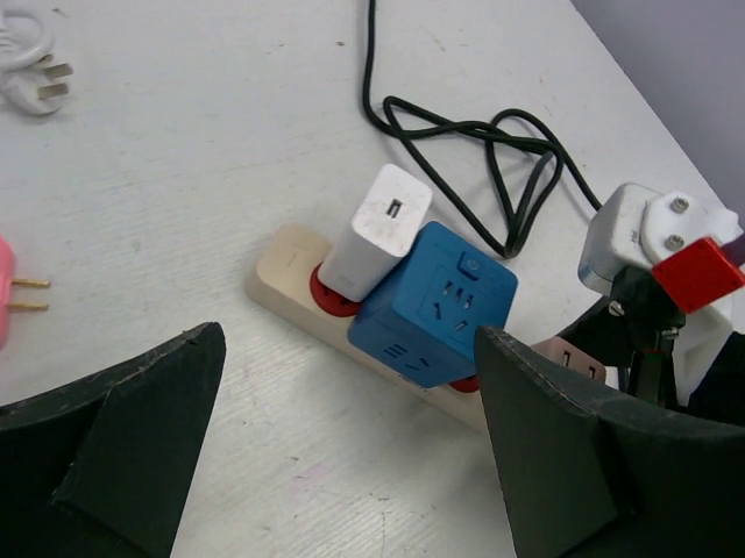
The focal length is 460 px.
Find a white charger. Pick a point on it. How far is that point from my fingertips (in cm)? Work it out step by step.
Where the fingertips would meet: pixel (347, 334), depth ≈ 14.9 cm
White charger: pixel (378, 235), depth ≈ 22.0 cm
Forward = object depth - fingertip depth = 22.0 - 14.9 = 7.1 cm
Right of the fingertips ≈ 1.3 cm
Down from the fingertips ≈ -4.0 cm
Straight-line distance = sqrt(forward^2 + right^2 + down^2) = sqrt(7.1^2 + 1.3^2 + (-4.0)^2) = 8.3 cm
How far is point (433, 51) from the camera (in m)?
0.440
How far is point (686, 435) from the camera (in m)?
0.056
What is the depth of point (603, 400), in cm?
8.4
